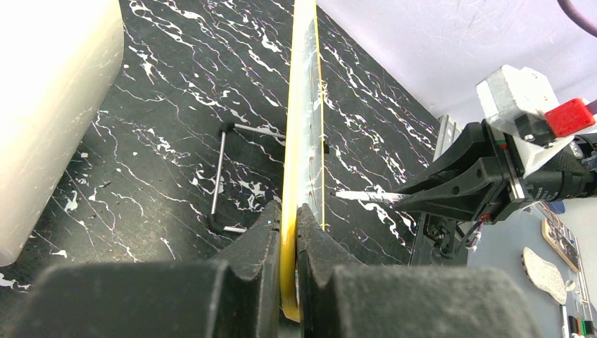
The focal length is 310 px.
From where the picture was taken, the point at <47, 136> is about 6.5 inches away.
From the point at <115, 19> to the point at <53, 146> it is 3.8 inches.
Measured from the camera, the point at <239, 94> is 18.2 inches away.
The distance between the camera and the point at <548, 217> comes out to 32.8 inches.
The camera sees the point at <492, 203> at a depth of 10.7 inches.
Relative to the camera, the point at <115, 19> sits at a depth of 8.1 inches.
